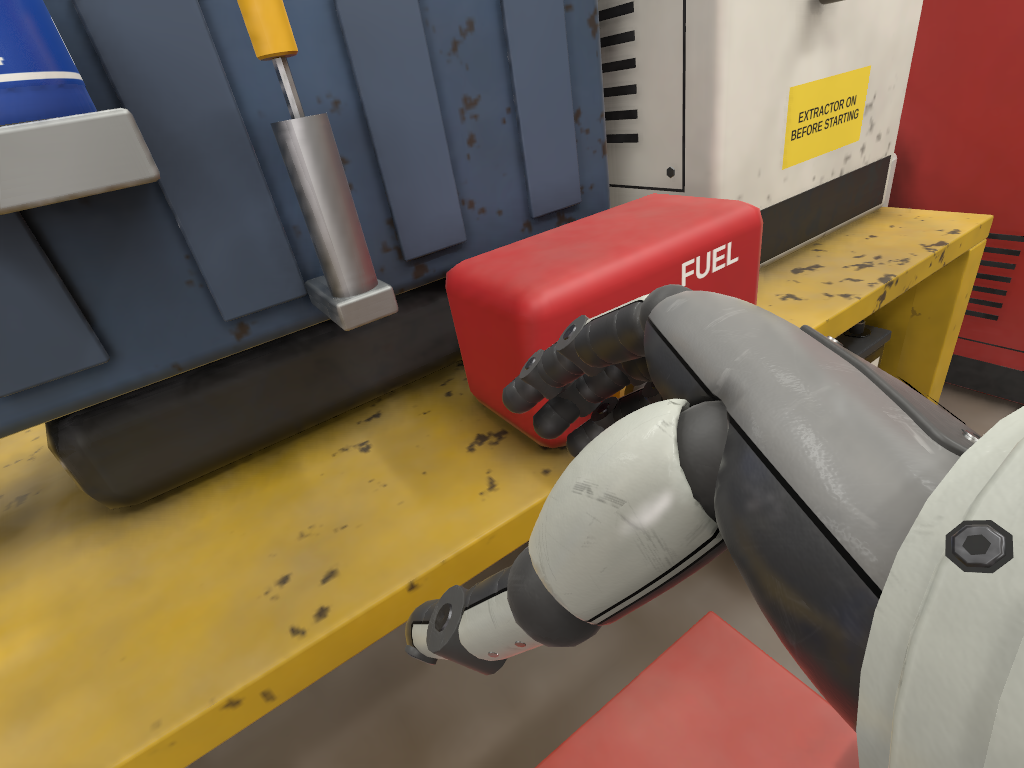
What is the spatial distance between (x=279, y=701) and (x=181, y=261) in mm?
275

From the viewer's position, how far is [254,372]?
415 mm

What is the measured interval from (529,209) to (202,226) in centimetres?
26.4

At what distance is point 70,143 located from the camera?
21.5cm

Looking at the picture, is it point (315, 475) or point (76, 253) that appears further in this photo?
point (315, 475)

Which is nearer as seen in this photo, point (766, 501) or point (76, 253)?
point (766, 501)

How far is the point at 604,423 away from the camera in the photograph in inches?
6.88

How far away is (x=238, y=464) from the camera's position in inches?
17.57

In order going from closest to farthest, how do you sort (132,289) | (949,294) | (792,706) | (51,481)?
(792,706), (132,289), (51,481), (949,294)

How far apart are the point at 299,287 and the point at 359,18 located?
184 millimetres

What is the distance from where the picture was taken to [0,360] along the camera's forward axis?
305mm

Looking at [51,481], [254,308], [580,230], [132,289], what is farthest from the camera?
[51,481]

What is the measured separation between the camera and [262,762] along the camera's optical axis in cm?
64.8

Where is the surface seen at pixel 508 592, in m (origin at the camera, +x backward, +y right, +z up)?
(-0.094, -0.001, -0.038)

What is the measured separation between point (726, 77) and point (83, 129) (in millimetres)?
492

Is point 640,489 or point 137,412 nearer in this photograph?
point 640,489

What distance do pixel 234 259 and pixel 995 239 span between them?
1.171 metres

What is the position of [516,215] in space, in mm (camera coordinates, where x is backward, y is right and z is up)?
(-474, 4, 153)

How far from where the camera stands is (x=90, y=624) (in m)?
0.321

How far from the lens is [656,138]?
56.1 centimetres

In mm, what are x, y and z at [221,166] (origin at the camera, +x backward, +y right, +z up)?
(-333, -185, 138)

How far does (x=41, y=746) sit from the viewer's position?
10.17 inches

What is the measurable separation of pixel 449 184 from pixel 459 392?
0.599 ft
